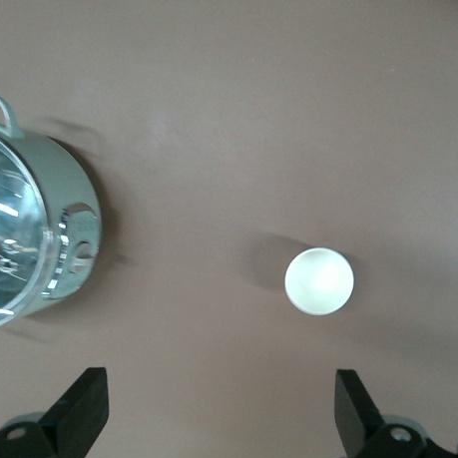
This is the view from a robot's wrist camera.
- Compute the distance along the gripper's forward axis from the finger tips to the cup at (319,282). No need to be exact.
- Approx. 30cm
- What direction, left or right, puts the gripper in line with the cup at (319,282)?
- Right
